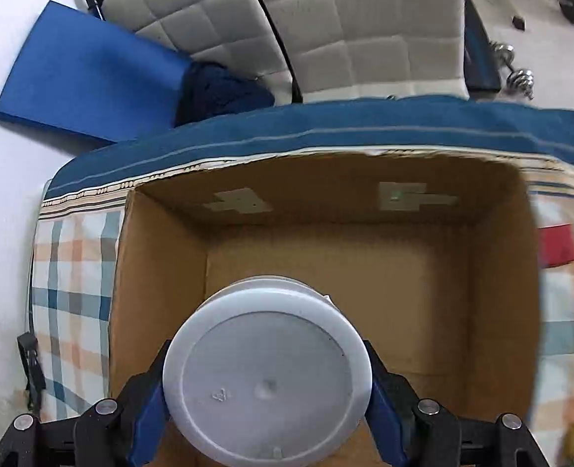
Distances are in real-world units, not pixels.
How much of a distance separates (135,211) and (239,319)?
180mm

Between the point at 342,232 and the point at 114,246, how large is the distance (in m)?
0.301

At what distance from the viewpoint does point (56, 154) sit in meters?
0.592

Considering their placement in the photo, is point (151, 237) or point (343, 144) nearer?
point (151, 237)

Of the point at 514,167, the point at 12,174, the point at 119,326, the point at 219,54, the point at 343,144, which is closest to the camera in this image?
the point at 514,167

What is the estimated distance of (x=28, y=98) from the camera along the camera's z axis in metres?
0.452

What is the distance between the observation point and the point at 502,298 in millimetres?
177

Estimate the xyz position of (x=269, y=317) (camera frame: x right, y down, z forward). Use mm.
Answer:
(-5, 25, 90)

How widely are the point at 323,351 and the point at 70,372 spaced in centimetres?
48.1

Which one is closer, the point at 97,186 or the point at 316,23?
the point at 97,186

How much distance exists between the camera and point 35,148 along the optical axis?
20.96 inches

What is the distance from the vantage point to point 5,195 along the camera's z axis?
46.3 centimetres

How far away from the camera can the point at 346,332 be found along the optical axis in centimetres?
8.8

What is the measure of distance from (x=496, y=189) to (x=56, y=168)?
845 millimetres

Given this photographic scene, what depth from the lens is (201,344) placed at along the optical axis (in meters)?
0.088

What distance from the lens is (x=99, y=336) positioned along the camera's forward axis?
349 millimetres

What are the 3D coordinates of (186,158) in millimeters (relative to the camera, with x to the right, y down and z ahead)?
(-125, -97, 365)

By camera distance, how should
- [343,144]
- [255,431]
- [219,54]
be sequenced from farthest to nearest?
[219,54] → [343,144] → [255,431]

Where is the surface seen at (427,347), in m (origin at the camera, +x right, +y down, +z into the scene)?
(0.128, 0.097, 0.239)

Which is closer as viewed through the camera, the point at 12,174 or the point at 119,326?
the point at 119,326

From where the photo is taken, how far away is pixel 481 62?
1007mm

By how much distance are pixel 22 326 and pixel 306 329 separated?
2.469 ft

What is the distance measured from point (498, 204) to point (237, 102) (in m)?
0.742
